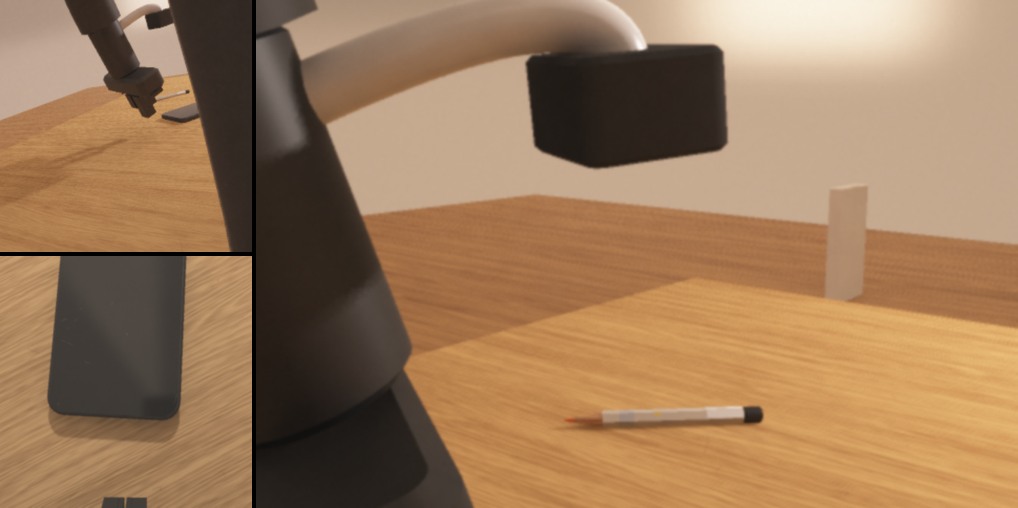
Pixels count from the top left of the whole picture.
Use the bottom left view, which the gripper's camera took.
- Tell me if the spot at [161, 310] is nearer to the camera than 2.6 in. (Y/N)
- N.
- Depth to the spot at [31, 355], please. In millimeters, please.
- 165 mm.
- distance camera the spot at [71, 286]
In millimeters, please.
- 158 mm.
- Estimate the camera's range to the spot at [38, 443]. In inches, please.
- 6.2 in.
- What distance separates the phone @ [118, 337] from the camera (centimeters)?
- 15.1 cm.
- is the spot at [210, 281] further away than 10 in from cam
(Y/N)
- N.
